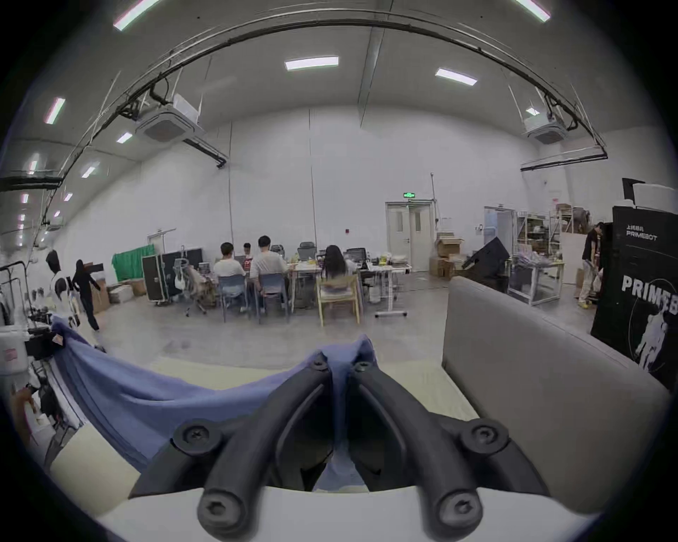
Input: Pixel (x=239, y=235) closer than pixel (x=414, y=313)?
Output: No
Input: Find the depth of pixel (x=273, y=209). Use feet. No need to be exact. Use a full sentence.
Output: The image puts pixel (x=273, y=209) at a depth of 18 ft.
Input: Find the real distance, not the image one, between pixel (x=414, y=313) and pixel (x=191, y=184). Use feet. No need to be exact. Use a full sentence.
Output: A straight line from pixel (x=414, y=313) to pixel (x=191, y=184) would be 24 ft long.
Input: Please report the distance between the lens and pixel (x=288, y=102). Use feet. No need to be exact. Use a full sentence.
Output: From where the picture was taken, pixel (x=288, y=102) is about 15 ft away.
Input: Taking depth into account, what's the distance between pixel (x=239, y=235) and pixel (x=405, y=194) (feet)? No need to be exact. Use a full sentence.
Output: The distance separating pixel (x=239, y=235) and pixel (x=405, y=194) is roughly 17 ft.
